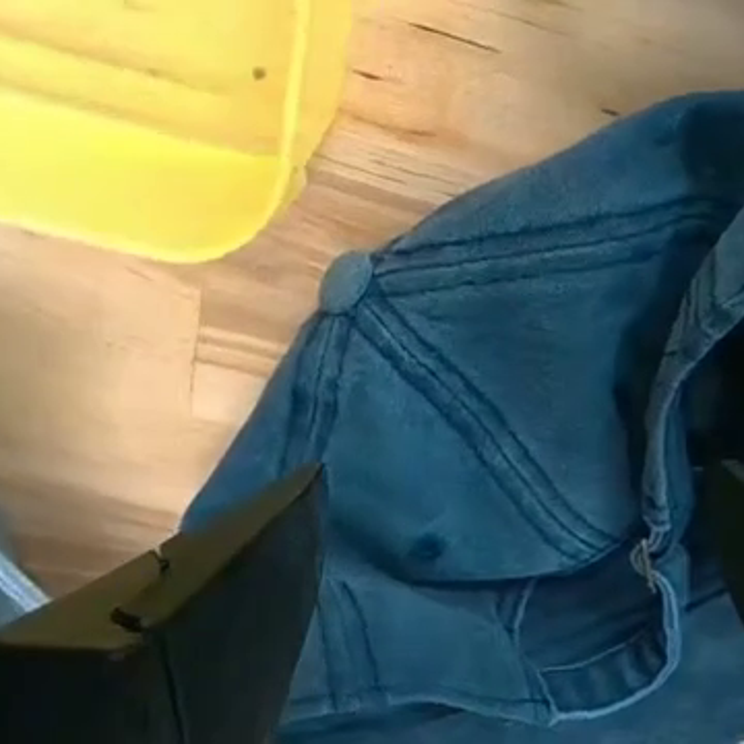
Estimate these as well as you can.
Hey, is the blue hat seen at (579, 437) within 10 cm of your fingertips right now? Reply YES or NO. YES
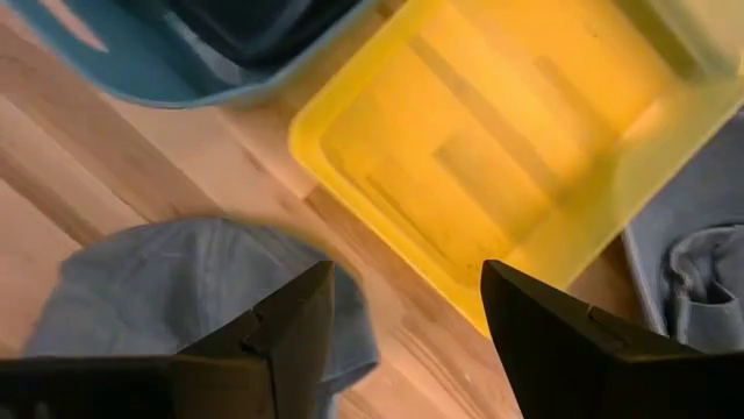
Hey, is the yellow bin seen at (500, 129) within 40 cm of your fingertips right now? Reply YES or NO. YES
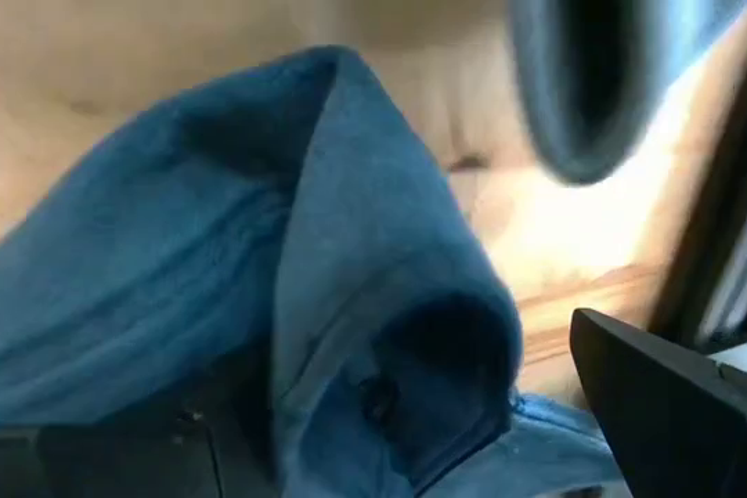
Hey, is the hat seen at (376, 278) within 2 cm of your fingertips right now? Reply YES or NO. NO
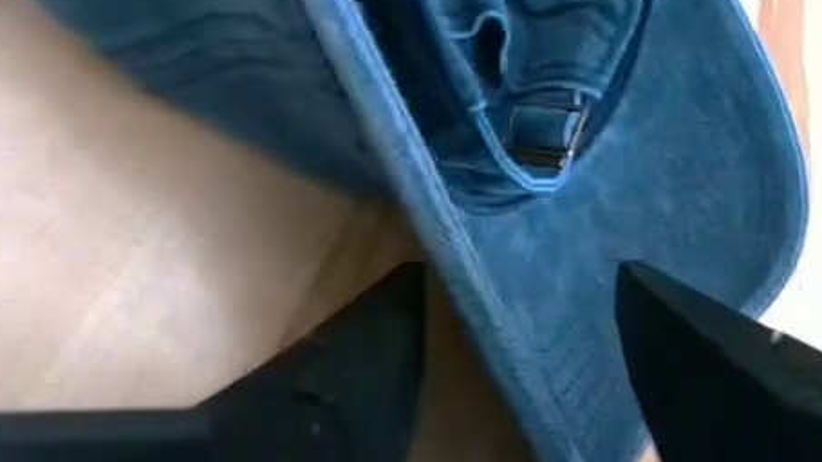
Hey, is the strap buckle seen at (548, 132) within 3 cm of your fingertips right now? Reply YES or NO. NO
